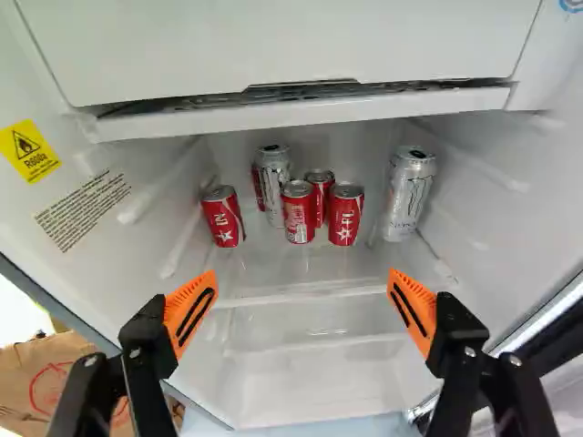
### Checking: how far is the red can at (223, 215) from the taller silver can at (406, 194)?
28.7 cm

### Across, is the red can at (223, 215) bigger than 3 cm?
yes

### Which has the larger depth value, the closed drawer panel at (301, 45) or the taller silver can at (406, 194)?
the taller silver can

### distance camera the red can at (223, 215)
35.5 cm

